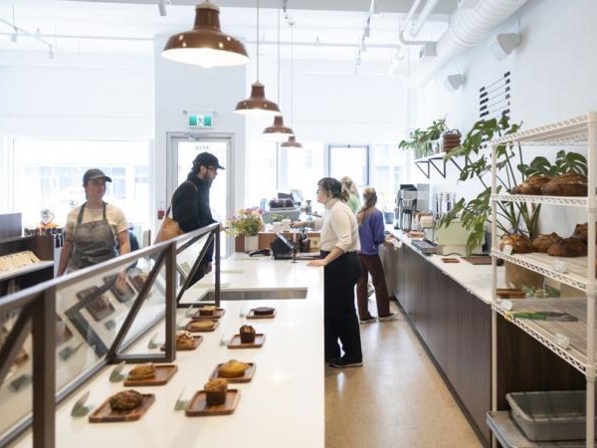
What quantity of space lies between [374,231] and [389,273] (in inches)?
64.5

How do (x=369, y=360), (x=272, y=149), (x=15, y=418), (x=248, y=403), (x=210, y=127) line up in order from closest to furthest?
(x=15, y=418) → (x=248, y=403) → (x=369, y=360) → (x=210, y=127) → (x=272, y=149)

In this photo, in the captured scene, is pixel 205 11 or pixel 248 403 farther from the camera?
pixel 205 11

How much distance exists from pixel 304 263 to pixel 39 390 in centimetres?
373

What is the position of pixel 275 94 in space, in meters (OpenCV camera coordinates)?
(-0.40, -2.25, 9.11)

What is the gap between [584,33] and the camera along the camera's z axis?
307 centimetres

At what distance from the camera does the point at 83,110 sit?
29.2ft

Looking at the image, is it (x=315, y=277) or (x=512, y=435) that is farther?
(x=315, y=277)

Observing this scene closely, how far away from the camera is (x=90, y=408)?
4.94 ft

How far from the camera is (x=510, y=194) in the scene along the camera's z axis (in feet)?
9.24

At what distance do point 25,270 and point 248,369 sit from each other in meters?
3.94

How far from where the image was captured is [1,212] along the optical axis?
8.79m

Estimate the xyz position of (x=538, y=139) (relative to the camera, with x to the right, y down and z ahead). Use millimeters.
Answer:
(1311, -459, 2828)

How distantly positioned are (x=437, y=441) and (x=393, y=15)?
4.88 m

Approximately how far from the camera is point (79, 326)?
1663 mm

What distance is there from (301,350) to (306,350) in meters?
0.02

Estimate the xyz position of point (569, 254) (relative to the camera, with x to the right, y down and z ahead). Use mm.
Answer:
(1329, 149, 2536)

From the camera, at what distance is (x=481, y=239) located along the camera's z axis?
337cm

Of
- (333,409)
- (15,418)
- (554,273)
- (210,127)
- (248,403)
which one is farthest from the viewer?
(210,127)

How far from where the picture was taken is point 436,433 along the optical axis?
3265 millimetres

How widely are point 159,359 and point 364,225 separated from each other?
156 inches

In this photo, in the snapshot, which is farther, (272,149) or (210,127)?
(272,149)

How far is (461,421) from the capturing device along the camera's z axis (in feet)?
11.2
